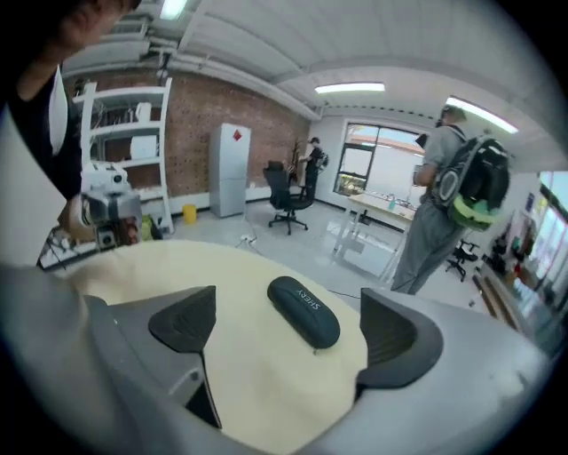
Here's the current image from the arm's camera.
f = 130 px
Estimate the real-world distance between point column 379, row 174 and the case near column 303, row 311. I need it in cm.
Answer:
The vector from point column 379, row 174 to the case near column 303, row 311 has a length of 419.7 cm.
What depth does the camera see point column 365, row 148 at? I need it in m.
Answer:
Point column 365, row 148 is at a depth of 3.184 m.
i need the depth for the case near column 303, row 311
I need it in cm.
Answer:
The distance from the camera to the case near column 303, row 311 is 22.3 cm.
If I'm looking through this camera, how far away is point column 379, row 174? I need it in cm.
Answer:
In camera coordinates, point column 379, row 174 has a depth of 315.2 cm.
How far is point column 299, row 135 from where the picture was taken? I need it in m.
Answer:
In this image, the depth of point column 299, row 135 is roughly 3.591 m.
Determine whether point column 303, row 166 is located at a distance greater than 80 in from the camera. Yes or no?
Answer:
yes
